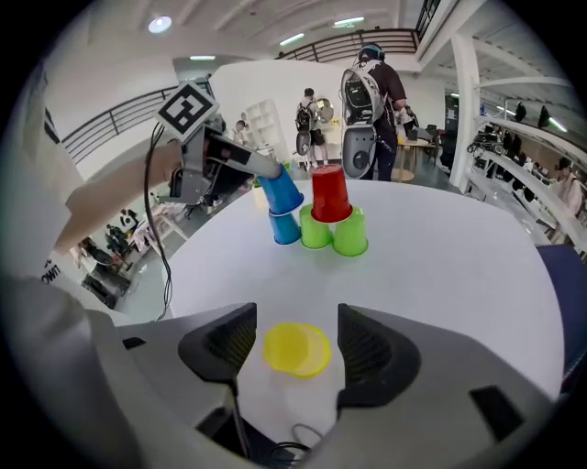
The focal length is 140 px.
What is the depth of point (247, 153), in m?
0.151
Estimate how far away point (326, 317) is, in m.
0.187
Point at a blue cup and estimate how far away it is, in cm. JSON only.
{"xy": [284, 198], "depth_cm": 21.7}
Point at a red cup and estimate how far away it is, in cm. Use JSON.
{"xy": [333, 207], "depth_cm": 19.6}
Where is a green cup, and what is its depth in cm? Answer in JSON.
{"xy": [351, 243], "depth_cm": 24.6}
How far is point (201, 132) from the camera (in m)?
0.118
